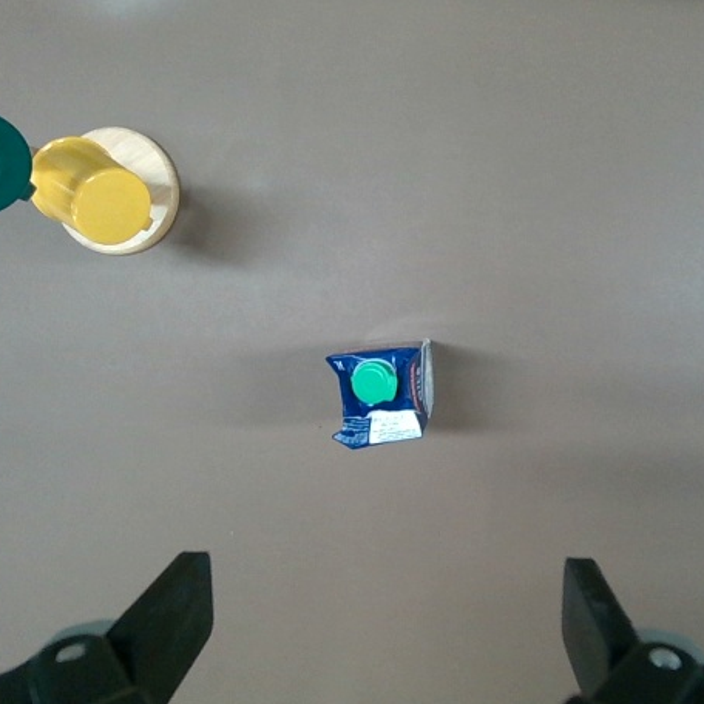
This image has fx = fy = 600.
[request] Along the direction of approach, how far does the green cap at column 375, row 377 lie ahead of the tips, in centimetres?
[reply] 28
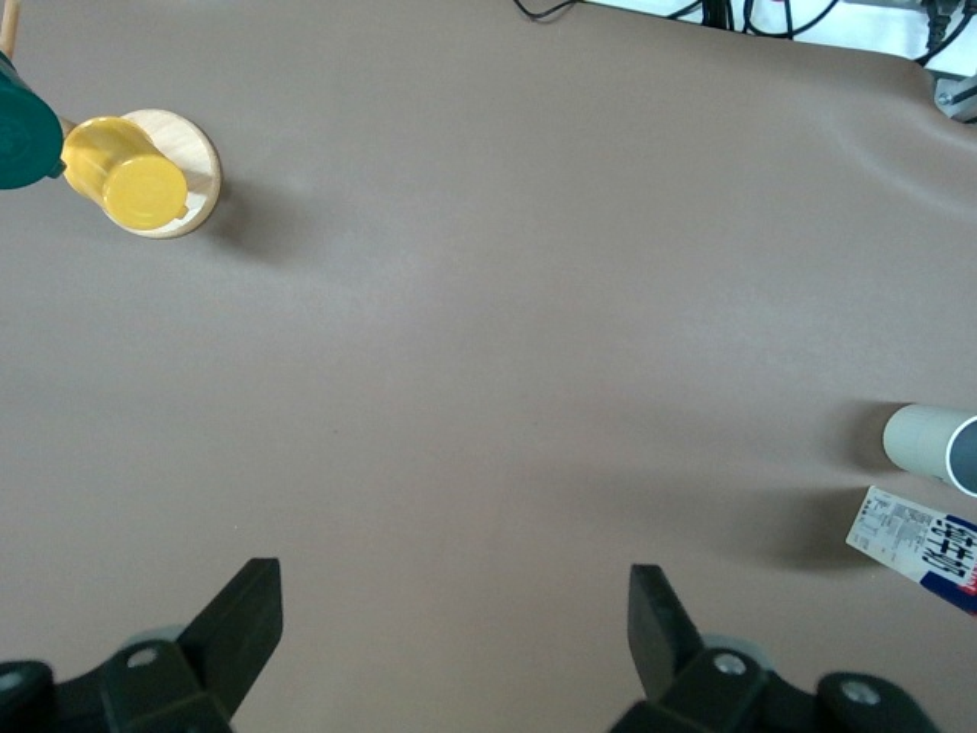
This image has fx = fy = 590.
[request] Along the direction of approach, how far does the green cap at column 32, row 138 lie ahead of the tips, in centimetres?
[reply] 21
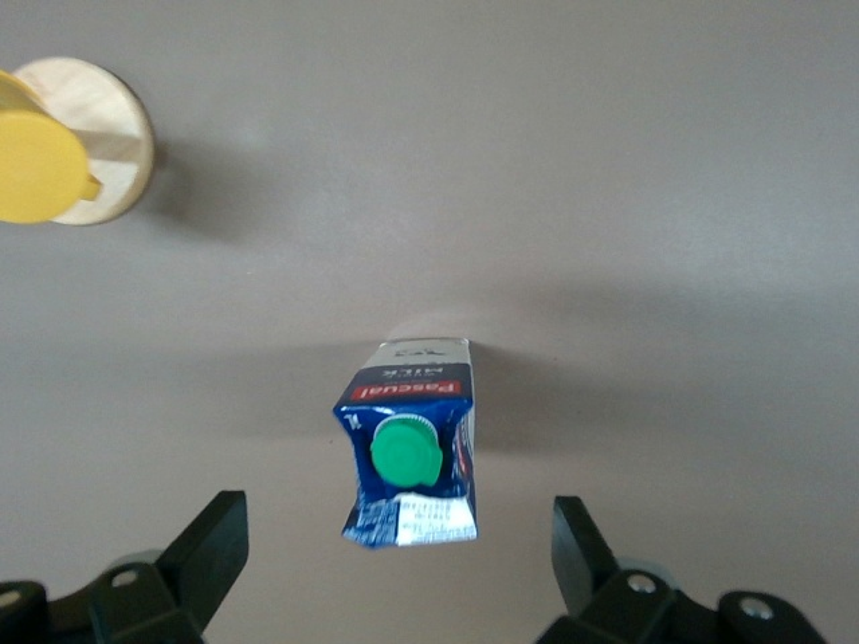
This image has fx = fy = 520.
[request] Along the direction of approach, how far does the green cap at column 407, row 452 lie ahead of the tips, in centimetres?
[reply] 8
